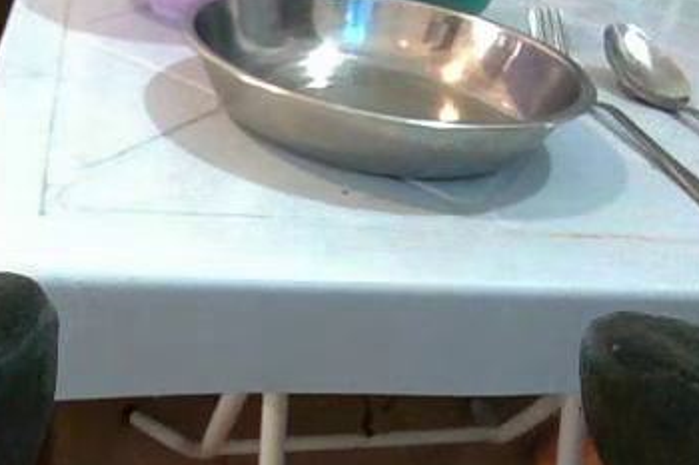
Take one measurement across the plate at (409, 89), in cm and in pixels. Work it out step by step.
Real span: about 13.3 cm
Endpoints: (197, 54), (574, 117)
Span in pixels = sqrt((574 - 197)^2 + (117 - 54)^2) = 382 px
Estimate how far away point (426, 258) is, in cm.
24.8
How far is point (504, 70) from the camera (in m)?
0.352
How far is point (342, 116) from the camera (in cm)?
26.0
